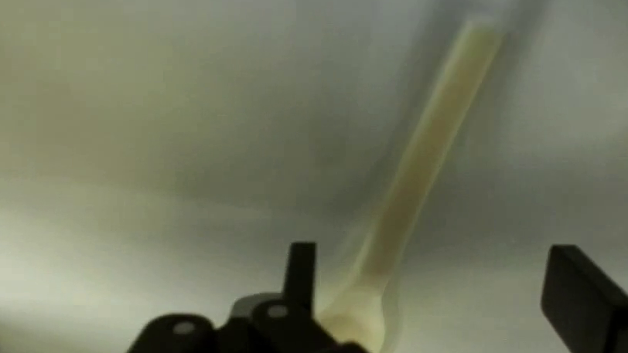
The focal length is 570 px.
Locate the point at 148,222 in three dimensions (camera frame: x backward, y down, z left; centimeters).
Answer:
(-17.1, 1.4, 5.0)

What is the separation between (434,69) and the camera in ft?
0.489

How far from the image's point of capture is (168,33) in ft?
0.447

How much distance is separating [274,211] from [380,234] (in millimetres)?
36

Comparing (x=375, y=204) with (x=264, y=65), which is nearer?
(x=264, y=65)

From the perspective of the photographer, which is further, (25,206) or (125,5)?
(25,206)

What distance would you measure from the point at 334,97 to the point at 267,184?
34 mm

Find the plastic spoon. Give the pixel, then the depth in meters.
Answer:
(423, 167), 0.167 meters

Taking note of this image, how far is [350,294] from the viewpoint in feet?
0.657

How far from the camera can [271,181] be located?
166 millimetres

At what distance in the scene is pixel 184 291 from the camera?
0.192m

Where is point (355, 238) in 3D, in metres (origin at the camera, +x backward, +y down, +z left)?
(-0.184, 0.020, -0.013)

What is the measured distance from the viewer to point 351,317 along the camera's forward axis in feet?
0.685

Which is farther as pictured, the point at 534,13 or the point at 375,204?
the point at 375,204

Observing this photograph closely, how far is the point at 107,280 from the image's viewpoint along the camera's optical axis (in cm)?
18.5

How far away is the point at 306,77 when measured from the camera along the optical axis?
0.147 meters

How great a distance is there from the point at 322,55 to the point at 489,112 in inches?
2.00

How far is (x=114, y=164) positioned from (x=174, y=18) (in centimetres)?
4.6
